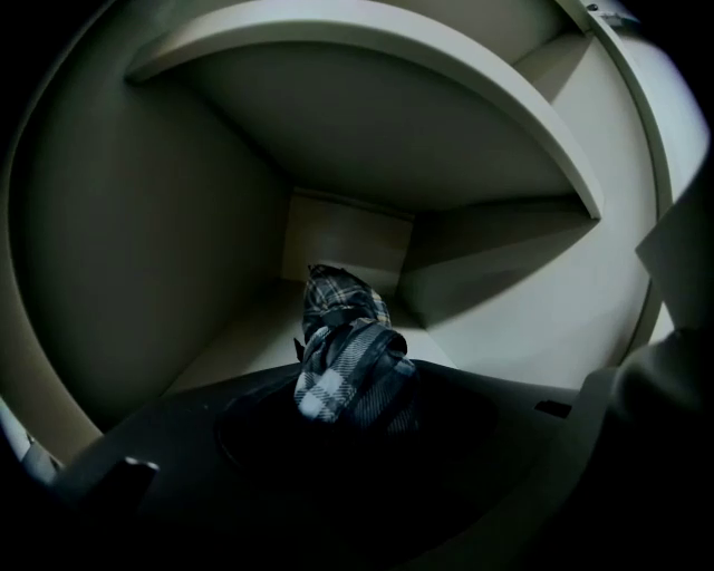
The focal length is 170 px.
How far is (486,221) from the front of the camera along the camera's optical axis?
0.170m

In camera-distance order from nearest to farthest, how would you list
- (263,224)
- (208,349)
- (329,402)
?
1. (329,402)
2. (208,349)
3. (263,224)

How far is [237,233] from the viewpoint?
6.61 inches

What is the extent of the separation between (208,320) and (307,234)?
0.269 meters

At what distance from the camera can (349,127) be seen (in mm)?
101

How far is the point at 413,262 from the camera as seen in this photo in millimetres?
349

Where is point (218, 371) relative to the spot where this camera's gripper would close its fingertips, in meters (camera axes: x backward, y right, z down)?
(-0.005, -0.134, 0.026)

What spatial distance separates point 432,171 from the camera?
14.2 cm

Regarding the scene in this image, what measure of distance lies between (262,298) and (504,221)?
36.7cm

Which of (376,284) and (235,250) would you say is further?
(376,284)

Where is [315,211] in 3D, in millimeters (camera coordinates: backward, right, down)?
(-345, -94, -158)

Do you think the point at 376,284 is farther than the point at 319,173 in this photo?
Yes

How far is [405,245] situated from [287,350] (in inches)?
12.91

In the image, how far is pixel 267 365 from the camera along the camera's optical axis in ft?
0.473

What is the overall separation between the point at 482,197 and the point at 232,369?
31.8 centimetres

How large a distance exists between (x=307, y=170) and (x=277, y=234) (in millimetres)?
145

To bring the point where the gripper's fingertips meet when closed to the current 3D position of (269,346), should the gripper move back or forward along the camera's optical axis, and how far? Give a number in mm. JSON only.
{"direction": "forward", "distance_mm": 61}

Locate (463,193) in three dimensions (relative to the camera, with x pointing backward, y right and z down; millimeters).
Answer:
(-169, 126, -108)

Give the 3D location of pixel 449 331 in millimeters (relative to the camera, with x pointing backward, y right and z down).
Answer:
(-219, 130, 69)

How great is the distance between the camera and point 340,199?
0.334m

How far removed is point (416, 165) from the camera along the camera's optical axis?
0.141 m

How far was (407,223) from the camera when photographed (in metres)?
0.365

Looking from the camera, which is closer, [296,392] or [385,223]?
[296,392]

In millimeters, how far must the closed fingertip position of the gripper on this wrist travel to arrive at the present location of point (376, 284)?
306

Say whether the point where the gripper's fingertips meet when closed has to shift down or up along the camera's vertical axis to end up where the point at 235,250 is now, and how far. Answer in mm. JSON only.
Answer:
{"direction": "up", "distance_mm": 94}

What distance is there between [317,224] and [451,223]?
10.50 inches

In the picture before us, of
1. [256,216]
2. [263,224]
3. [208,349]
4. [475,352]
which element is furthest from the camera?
[263,224]
